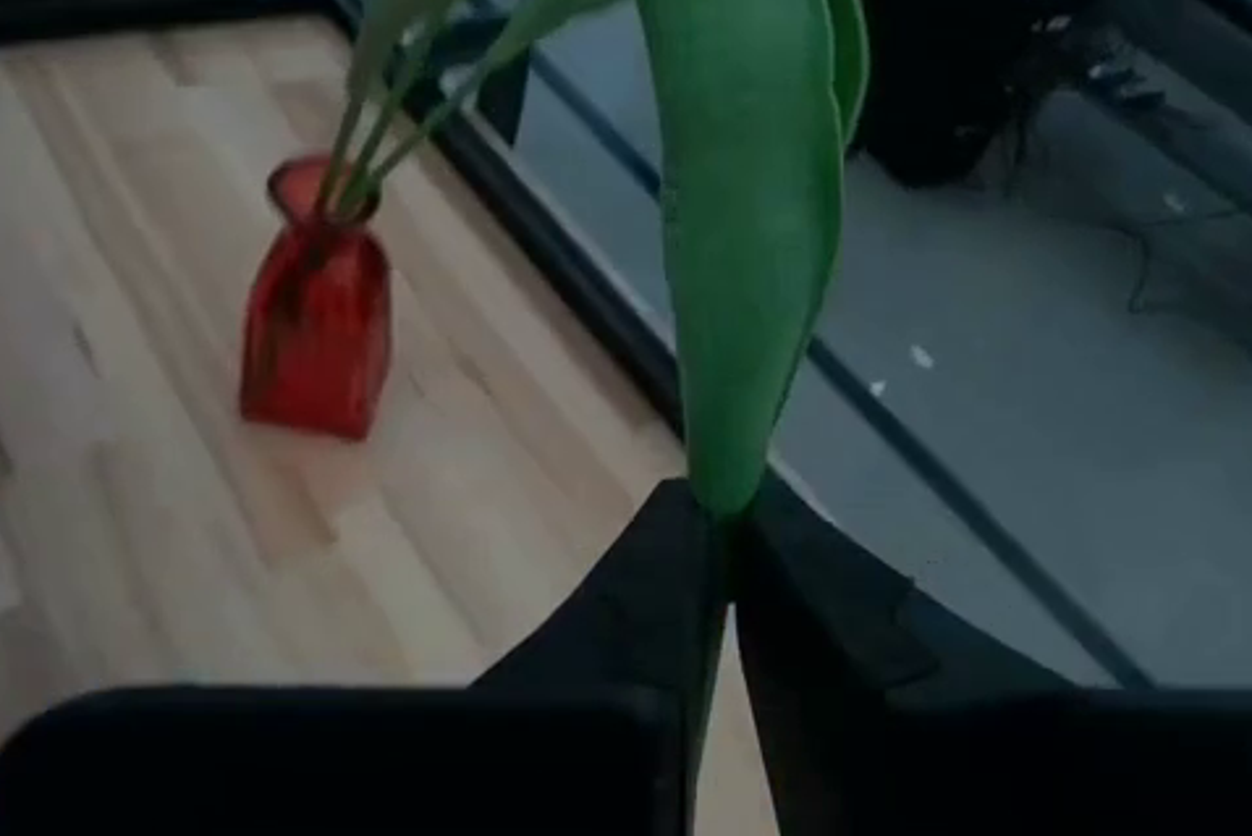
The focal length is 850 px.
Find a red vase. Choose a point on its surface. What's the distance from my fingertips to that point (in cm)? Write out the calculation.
Where the fingertips would meet: pixel (724, 513), depth ≈ 10.9 cm
Red vase: pixel (315, 315), depth ≈ 31.2 cm
Ahead = object depth - fingertip depth = 31.2 - 10.9 = 20.3 cm
Right of the fingertips ≈ -13.1 cm
Down from the fingertips ≈ -3.8 cm
Total distance = √(ahead² + right² + down²) = √(20.3² + (-13.1)² + (-3.8)²) = 24.5 cm
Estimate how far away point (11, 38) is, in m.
0.433
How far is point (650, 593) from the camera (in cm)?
7.2
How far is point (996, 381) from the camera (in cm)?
184.7
